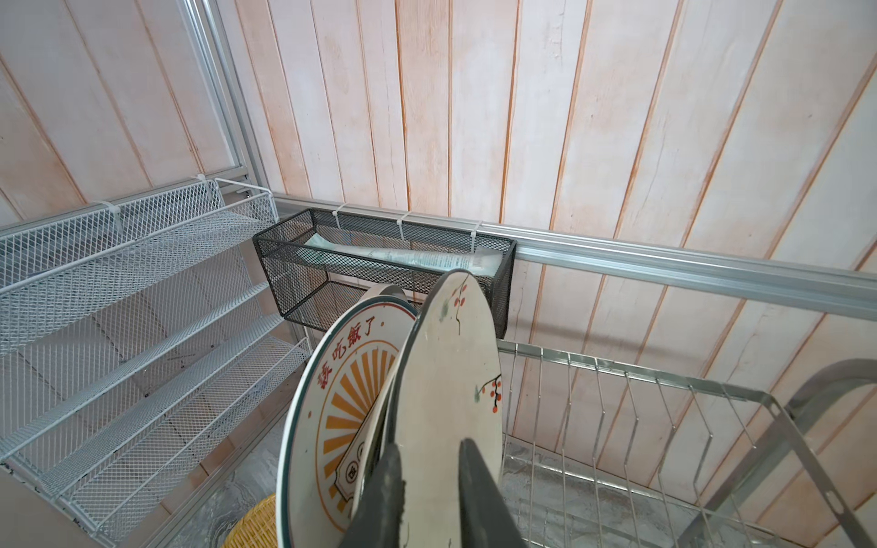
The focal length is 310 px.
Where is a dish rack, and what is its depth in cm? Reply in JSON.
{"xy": [196, 356], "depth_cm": 50.4}
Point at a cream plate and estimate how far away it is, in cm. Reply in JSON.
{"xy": [351, 362], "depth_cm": 19.5}
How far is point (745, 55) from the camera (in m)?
0.267
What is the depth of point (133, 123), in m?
0.399
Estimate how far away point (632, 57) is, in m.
0.296
